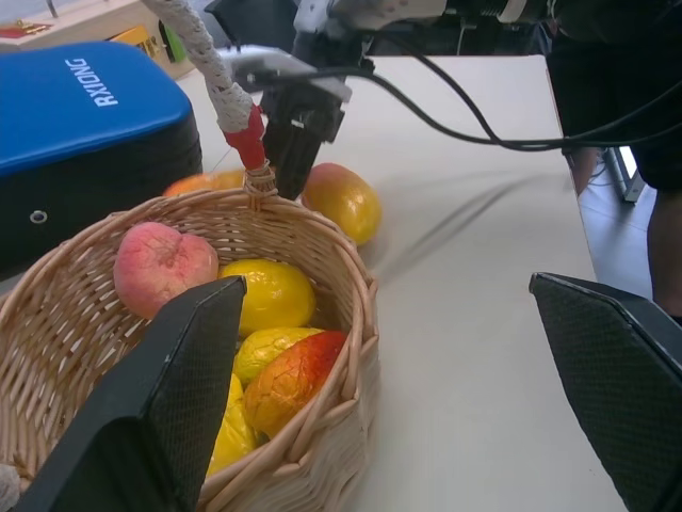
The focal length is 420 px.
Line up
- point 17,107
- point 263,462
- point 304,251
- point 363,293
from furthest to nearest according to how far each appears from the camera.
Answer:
point 17,107, point 304,251, point 363,293, point 263,462

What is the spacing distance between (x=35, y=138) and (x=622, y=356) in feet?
1.383

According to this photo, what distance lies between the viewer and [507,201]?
408mm

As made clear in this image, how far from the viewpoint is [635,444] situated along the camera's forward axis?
0.068 metres

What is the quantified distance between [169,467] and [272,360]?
161mm

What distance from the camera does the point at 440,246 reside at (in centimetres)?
36.9

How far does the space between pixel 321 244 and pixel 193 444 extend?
0.200 metres

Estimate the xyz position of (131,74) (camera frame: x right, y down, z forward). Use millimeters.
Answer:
(-216, -192, 433)

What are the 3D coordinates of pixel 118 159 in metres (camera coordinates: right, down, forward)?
(-0.198, -0.089, 0.374)

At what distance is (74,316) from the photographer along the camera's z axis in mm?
242

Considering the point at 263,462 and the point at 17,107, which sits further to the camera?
the point at 17,107

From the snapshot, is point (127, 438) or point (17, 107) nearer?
point (127, 438)

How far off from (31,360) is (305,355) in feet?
0.465

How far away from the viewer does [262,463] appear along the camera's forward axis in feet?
0.441

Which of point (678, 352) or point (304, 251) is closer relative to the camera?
point (678, 352)

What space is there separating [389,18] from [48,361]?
293mm

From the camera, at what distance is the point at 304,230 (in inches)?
10.67

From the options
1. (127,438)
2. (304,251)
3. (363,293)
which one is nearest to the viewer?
(127,438)

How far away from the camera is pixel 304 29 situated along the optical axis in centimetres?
29.4

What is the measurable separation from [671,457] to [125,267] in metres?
0.265

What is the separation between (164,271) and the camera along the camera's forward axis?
254 mm

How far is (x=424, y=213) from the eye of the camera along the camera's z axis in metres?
0.403

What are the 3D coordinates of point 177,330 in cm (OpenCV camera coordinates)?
(-2.7, 1.2, 7.0)
